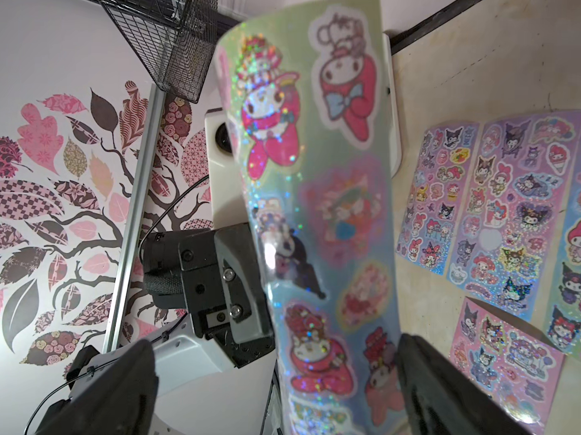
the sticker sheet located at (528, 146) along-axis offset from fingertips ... 7.4 inches.
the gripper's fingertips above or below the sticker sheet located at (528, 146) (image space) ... Below.
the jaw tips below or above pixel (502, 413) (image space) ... Above.
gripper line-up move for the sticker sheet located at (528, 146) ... 9.0 inches to the right, 0.4 inches up.
